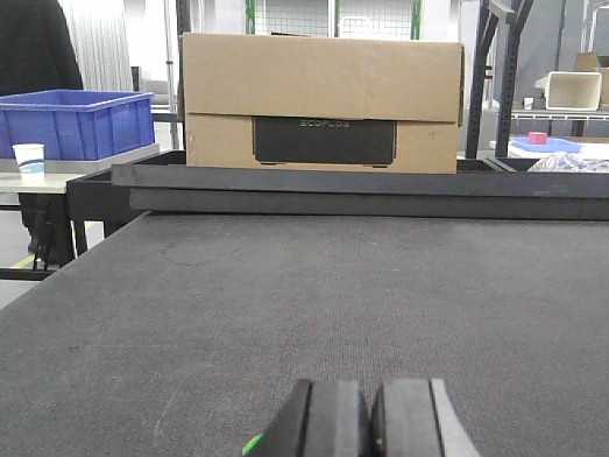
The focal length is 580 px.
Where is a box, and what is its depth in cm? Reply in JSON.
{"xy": [320, 100], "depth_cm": 94.6}
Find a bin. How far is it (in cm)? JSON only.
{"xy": [76, 122], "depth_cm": 146.7}
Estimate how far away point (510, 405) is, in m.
0.43
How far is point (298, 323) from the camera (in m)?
0.56
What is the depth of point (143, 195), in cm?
95.9
